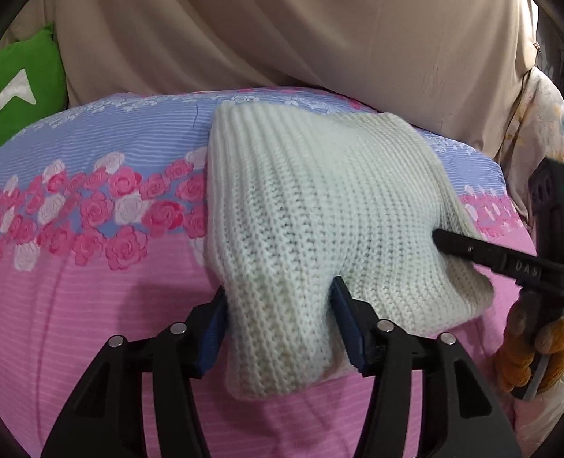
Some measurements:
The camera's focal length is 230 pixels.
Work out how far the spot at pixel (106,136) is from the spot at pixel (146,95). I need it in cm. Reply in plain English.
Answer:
roughly 23.8 cm
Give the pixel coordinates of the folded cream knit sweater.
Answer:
(317,192)
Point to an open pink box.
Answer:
I don't see any open pink box in this image.
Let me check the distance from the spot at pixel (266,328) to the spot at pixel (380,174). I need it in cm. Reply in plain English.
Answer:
That's roughly 12.4 cm.
